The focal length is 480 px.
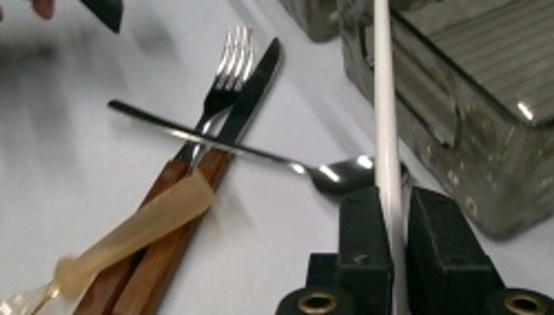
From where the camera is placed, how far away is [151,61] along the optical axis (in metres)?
0.352

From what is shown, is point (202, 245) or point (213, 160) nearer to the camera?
point (202, 245)

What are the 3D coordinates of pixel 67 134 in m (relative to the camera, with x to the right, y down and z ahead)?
(-0.126, -0.013, 0.316)

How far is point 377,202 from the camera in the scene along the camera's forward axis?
0.092m

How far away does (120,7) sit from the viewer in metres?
0.316

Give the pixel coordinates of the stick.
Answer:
[382,67]

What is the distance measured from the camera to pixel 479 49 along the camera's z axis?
0.969 feet

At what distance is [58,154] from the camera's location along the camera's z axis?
0.305 m

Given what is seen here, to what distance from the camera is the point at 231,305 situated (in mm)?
215

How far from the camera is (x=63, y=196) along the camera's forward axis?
28.1cm

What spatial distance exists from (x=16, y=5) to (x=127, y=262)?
1.009 ft

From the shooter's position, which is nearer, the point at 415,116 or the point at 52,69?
the point at 415,116

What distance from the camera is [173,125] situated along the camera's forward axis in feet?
0.934

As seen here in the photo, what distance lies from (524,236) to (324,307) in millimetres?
175

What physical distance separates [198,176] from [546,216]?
16.2 cm

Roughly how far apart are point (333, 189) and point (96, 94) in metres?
0.186

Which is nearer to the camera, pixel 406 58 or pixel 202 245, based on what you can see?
pixel 406 58

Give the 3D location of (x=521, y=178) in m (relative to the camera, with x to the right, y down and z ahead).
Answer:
(0.093, 0.008, 0.172)
